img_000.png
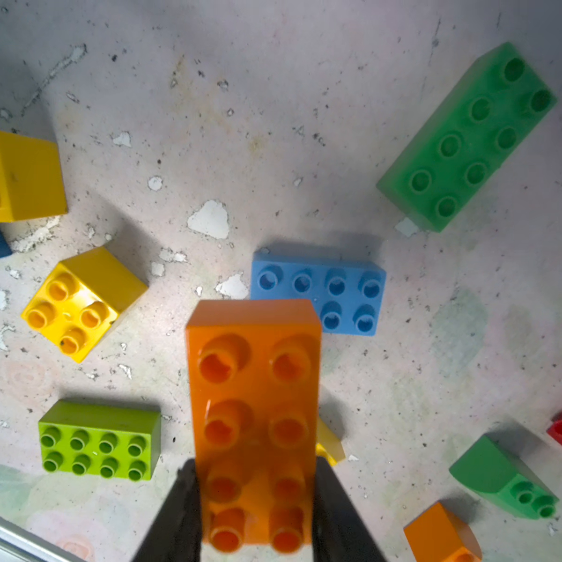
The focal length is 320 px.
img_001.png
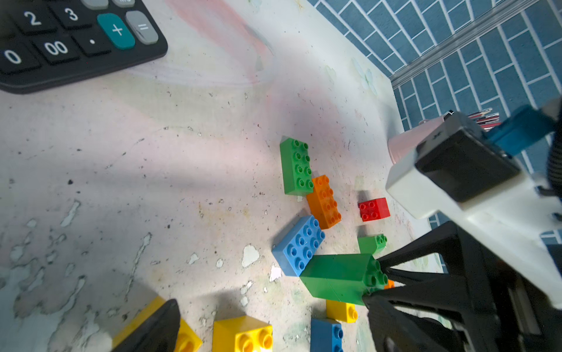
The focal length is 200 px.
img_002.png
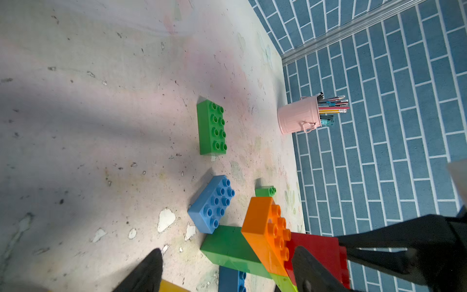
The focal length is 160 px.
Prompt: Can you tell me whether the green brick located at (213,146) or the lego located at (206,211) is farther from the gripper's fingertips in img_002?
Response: The green brick.

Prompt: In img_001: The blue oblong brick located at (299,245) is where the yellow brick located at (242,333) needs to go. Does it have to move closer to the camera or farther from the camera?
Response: Farther.

